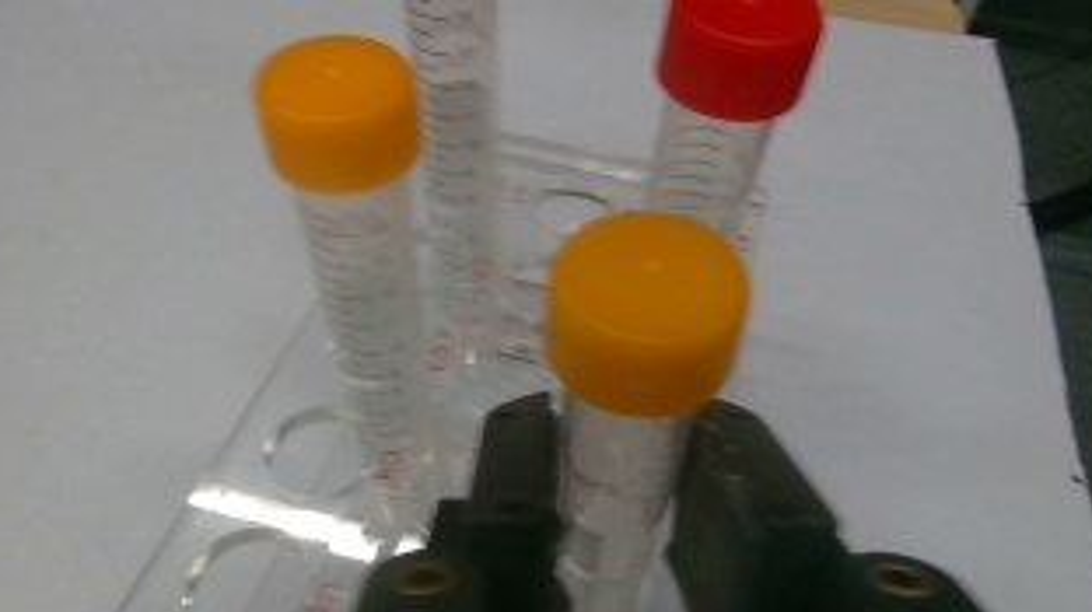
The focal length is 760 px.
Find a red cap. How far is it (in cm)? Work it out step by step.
Pixel: (740, 43)
Edge pixels: (659, 61), (810, 61)
Apparent size = 810 − 659 = 151 px
Actual size ≈ 1.9 cm
Distance from the camera = focal length × actual size ÷ apparent size = 760 × 1.9 ÷ 151 = 9.6 cm
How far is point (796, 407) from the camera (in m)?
0.222
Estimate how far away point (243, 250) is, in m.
0.252
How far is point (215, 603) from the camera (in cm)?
18.0
